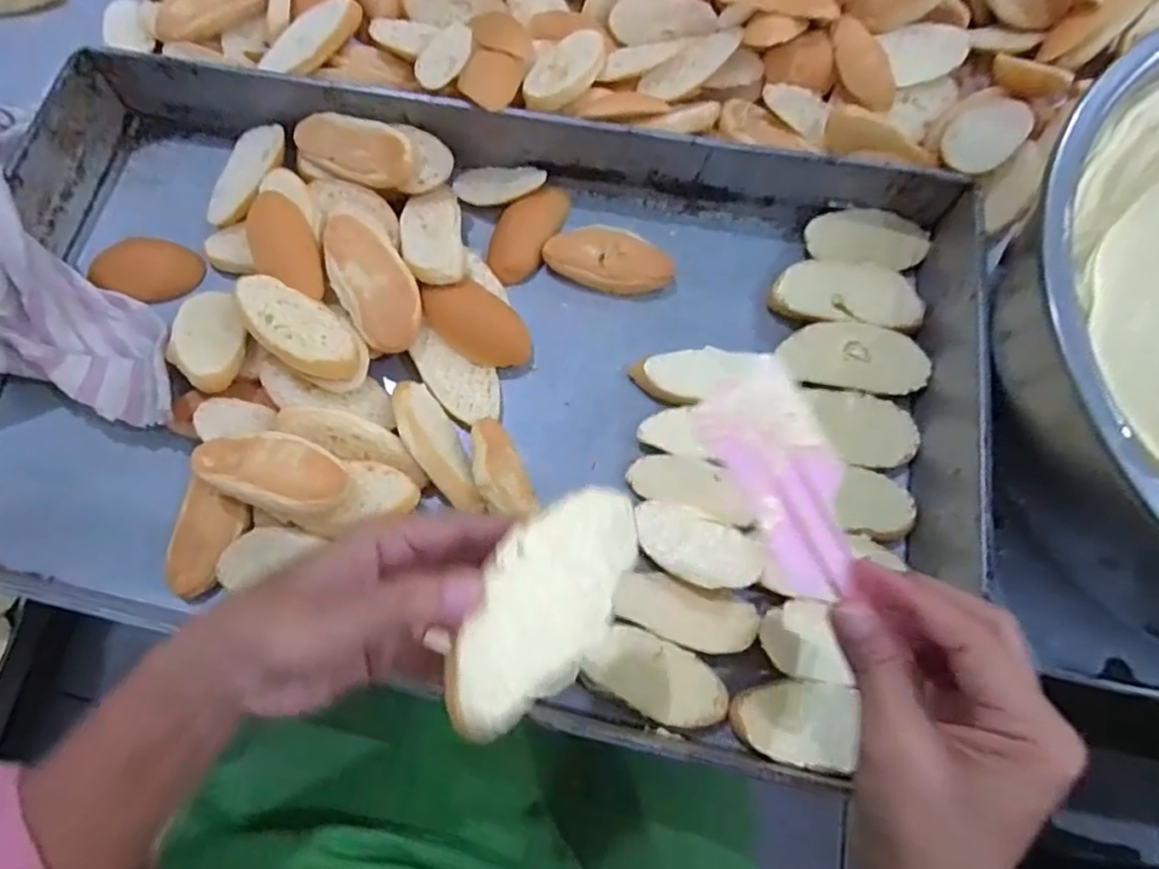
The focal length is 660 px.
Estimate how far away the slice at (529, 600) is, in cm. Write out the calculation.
Edge pixels: (593, 486), (483, 744)
Actual span ≈ 10.3 cm
Span in the image = √((593 - 483)² + (744 - 486)²) = 280 px
Distance from the camera = focal length × actual span / span in the image = 660 × 10.3 / 280 = 24.3 cm
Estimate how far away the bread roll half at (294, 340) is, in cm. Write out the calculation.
Edge pixels: (235, 286), (365, 377)
Actual span ≈ 9.8 cm
Span in the image = √((365 - 235)² + (377 - 286)²) = 159 px
Distance from the camera = focal length × actual span / span in the image = 660 × 9.8 / 159 = 40.7 cm
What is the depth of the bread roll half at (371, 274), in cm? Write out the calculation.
Edge pixels: (331, 215), (411, 346)
Actual span ≈ 9.9 cm
Span in the image = √((411 - 331)² + (346 - 215)²) = 153 px
Distance from the camera = focal length × actual span / span in the image = 660 × 9.9 / 153 = 42.7 cm
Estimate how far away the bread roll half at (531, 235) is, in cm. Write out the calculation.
Edge pixels: (558, 187), (501, 282)
Actual span ≈ 7.9 cm
Span in the image = √((558 - 501)² + (282 - 187)²) = 111 px
Distance from the camera = focal length × actual span / span in the image = 660 × 7.9 / 111 = 47.0 cm
